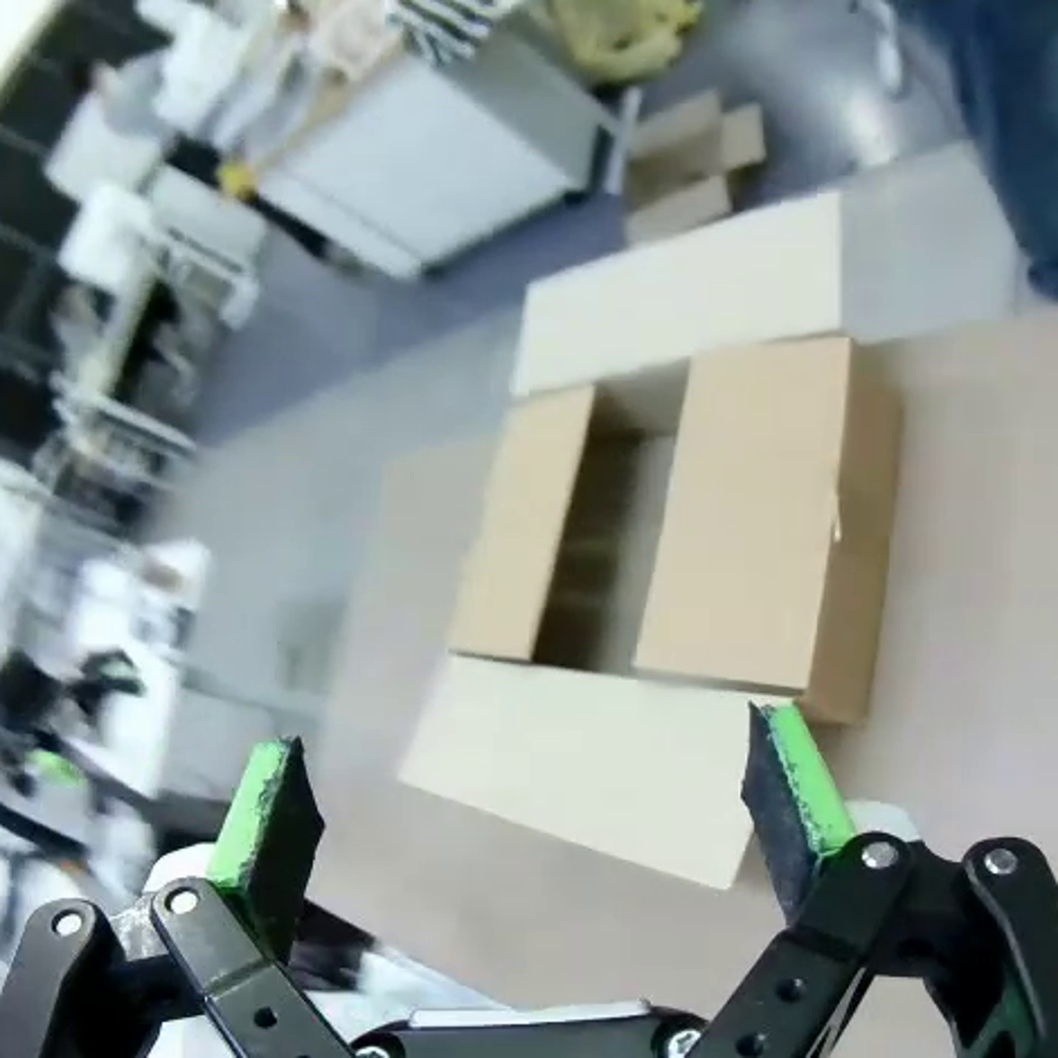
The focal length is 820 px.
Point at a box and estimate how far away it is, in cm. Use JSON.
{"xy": [689, 514], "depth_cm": 56.1}
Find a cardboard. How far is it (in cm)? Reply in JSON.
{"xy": [615, 766], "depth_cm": 55.0}
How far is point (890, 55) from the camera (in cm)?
171.0
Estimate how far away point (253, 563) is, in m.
3.37
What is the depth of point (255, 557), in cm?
339.3
